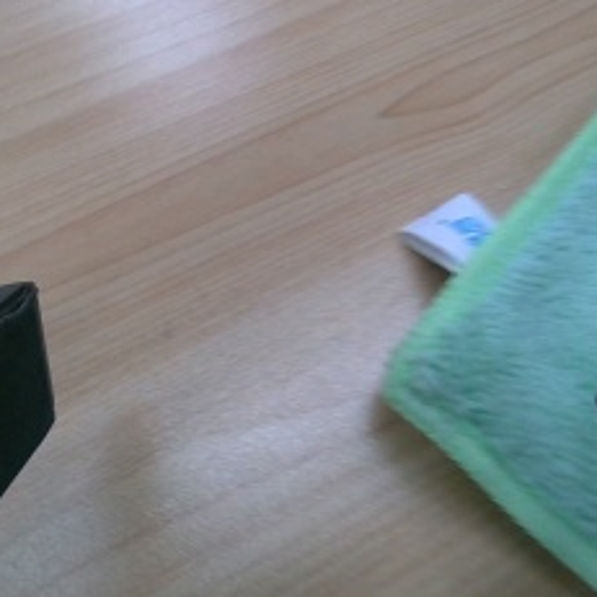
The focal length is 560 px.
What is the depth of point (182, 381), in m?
0.124
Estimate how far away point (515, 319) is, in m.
0.130
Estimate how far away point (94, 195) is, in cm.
14.6
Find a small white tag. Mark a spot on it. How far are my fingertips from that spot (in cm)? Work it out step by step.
Where the fingertips would meet: pixel (339, 320), depth ≈ 11.2 cm
Small white tag: pixel (450, 233), depth ≈ 14.0 cm
Ahead = object depth − fingertip depth = 14.0 − 11.2 = 2.8 cm
Right of the fingertips ≈ 3.0 cm
Down from the fingertips ≈ -2.1 cm
Total distance = √(ahead² + right² + down²) = √(2.8² + 3.0² + (-2.1)²) = 4.6 cm
